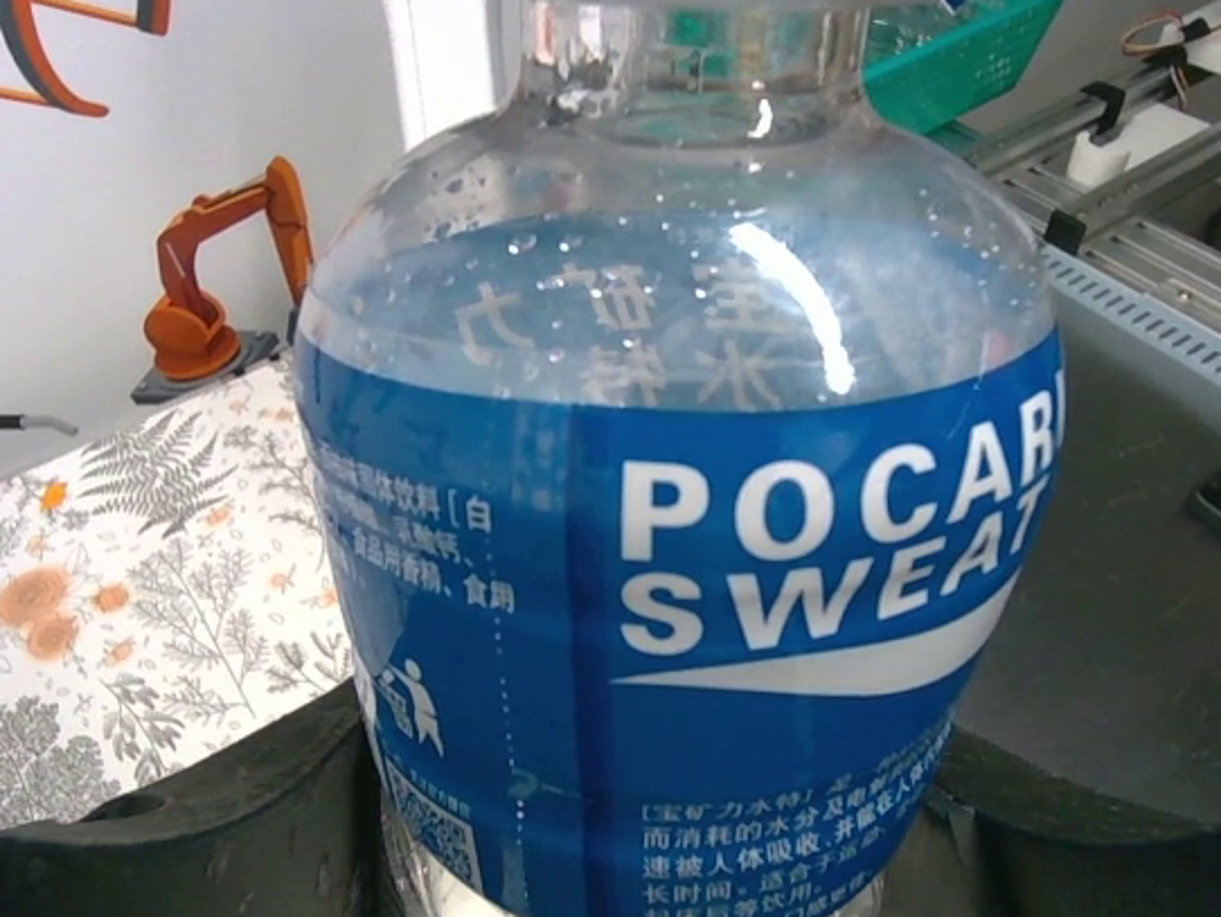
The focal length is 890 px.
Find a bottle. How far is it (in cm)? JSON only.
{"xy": [679, 361], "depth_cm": 5.2}
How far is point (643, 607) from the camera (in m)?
0.053
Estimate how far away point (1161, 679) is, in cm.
45.7
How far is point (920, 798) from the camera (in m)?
0.077
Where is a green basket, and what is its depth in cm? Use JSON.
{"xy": [945, 79], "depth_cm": 75.6}
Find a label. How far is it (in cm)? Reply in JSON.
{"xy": [667, 645], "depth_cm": 5.4}
